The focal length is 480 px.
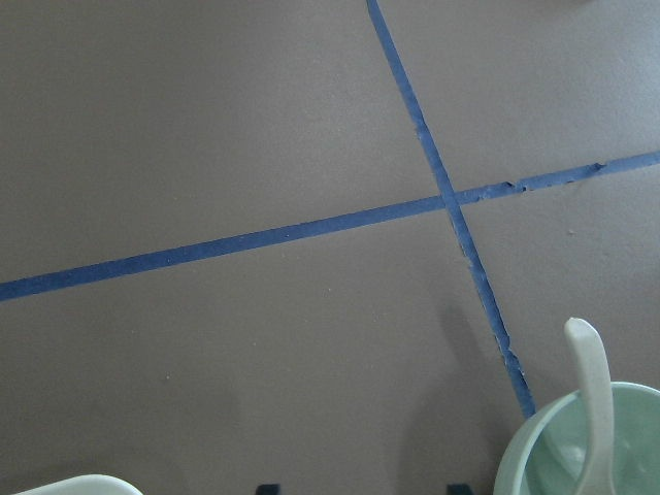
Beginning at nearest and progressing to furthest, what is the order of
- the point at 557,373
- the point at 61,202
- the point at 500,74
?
the point at 61,202, the point at 557,373, the point at 500,74

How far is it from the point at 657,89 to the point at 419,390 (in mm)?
331

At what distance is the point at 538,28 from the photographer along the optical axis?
0.393 metres

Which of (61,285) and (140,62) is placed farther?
(140,62)

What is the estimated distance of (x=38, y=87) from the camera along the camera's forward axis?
29.4cm

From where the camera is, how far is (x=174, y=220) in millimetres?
283

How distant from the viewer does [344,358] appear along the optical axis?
276 mm

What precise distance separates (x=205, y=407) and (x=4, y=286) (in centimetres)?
12.5

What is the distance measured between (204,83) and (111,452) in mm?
227

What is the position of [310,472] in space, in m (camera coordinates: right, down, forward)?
(-0.010, 0.118, 0.254)

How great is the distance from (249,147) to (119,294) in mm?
119

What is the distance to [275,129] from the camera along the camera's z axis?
12.43 inches

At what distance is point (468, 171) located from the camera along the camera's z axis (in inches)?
13.15

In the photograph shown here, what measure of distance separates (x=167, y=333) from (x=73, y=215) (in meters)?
0.088

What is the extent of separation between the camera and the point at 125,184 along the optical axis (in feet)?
0.934

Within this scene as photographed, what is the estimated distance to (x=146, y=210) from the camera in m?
0.282

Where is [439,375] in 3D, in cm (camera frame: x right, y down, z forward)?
(6.5, 7.4, 28.3)

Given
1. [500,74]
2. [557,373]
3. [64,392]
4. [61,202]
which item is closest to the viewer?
[64,392]

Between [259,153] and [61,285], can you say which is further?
[259,153]

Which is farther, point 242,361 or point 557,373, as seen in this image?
point 557,373

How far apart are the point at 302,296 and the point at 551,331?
0.161 meters

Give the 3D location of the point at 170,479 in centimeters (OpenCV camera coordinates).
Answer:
(-8.0, 11.5, 24.0)

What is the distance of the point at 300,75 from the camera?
33.3 centimetres
